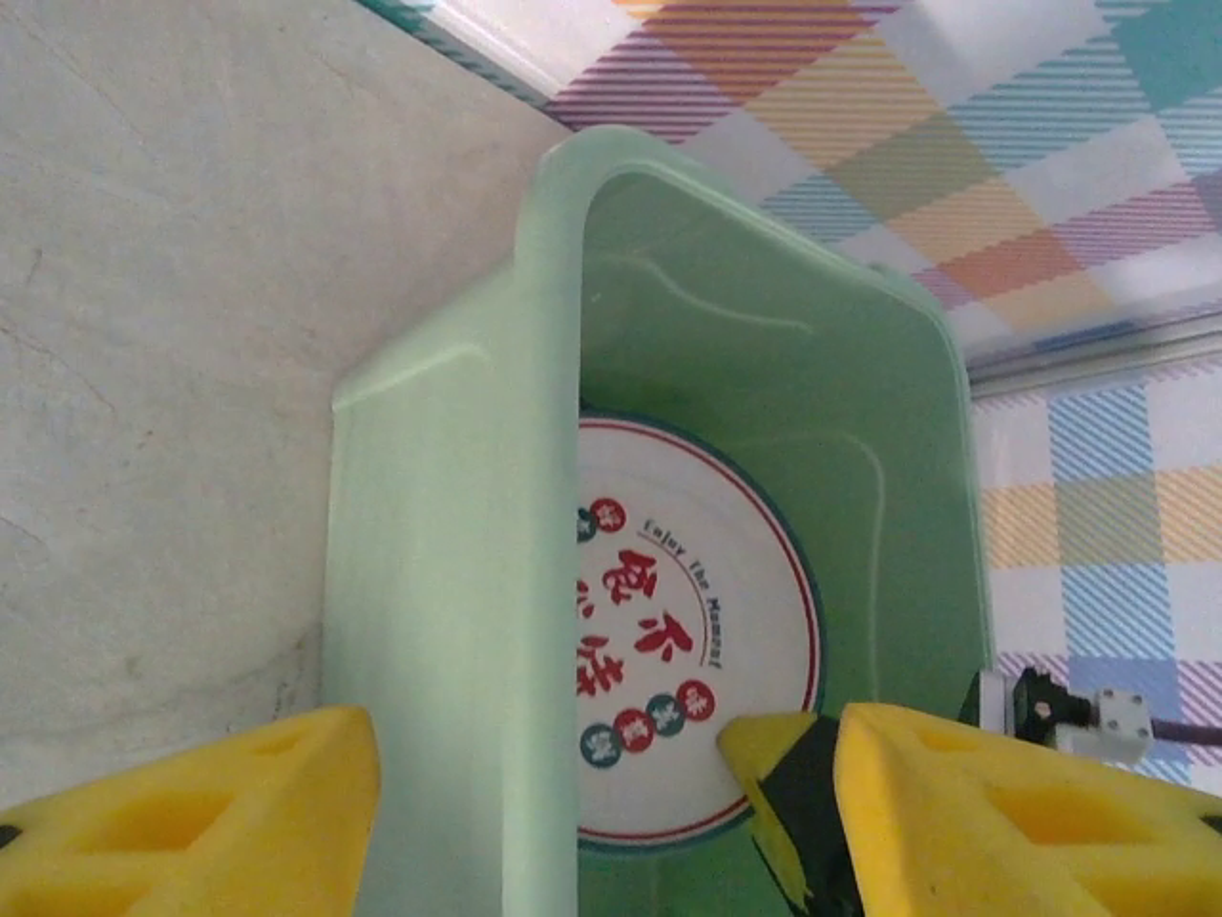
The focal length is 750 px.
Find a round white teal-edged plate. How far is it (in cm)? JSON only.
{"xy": [697, 597], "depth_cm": 31.8}
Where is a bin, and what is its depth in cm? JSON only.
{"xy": [652, 295], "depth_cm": 29.9}
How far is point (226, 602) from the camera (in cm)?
30.0
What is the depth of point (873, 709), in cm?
8.5
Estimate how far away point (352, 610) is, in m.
0.292
